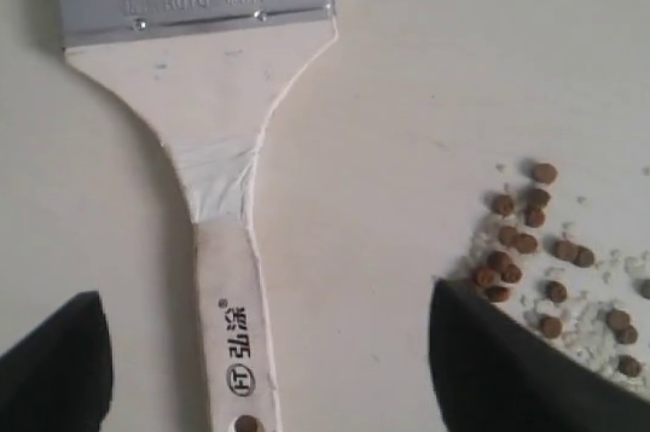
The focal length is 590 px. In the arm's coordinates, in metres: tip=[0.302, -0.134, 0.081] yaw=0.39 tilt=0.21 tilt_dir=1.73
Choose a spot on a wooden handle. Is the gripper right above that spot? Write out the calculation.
Wooden handle: pixel (245, 421)
Going straight down, the gripper lands at: (253, 220)
Gap right in the picture: about -0.002 m
Gap up in the picture: about -0.074 m
Picture right, in the arm's axes = (cos(yaw), sin(yaw)) = (cos(0.39), sin(0.39)) = (0.925, 0.380)
Picture up, in the arm's axes = (-sin(yaw), cos(yaw)) = (-0.380, 0.925)
Move = gap right * picture right + gap up * picture up = -0.002 * (0.925, 0.380) + (-0.074) * (-0.380, 0.925) = (0.026, -0.069) m
Target = tip + move = (0.302, -0.134) + (0.026, -0.069) = (0.328, -0.203) m
Distance to move = sqrt(0.026^2 + (-0.069)^2) = 0.074 m
Lined up (within 0.02 m)? 0.074 >= 0.02, so no
